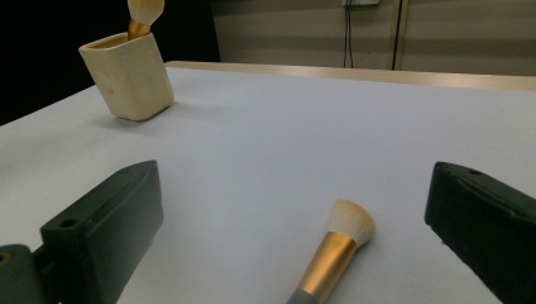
(1) The makeup brush at (x=352, y=228) is how far from the camera? Measure in centimetres.
Solution: 18.2
(2) What would you say the width of the cream ceramic square cup at (x=123, y=61) is? Measure in centimetres.
Solution: 9.5
(3) I'd like the distance from the camera to the cream ceramic square cup at (x=123, y=61). Measure in centimetres.
Solution: 35.4
(4) Along its longest axis, how long is the cream ceramic square cup at (x=123, y=61)? Measure in centimetres.
Solution: 13.4
(5) Based on this photo, what's the distance between the cream ceramic square cup at (x=123, y=61) and the makeup brush at (x=352, y=228)? Measure in centimetres.
Solution: 34.2
